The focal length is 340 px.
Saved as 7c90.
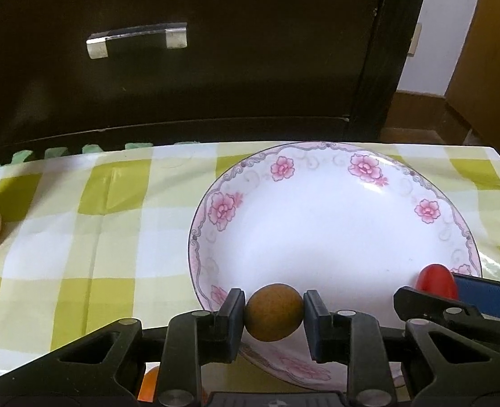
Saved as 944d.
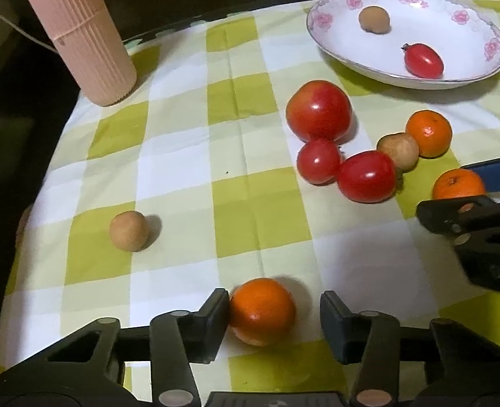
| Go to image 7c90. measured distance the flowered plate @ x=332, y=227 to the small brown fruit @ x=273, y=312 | 11.2 cm |
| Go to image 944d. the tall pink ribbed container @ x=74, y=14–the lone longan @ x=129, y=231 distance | 19.2 cm |
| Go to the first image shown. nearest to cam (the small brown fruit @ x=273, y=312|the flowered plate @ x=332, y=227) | The small brown fruit |
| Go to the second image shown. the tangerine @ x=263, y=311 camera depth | 13.9 cm |
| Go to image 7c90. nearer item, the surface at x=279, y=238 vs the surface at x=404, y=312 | The surface at x=404, y=312 |
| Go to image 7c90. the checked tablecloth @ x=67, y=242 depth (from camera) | 22.2 cm |
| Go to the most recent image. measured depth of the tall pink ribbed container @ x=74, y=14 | 22.1 cm |
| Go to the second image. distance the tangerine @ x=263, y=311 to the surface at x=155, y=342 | 6.3 cm |
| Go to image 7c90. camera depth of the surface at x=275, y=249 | 21.7 cm |
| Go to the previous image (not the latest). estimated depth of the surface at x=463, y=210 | 24.3 cm |
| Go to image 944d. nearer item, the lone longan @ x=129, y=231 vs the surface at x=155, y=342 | The surface at x=155, y=342 |
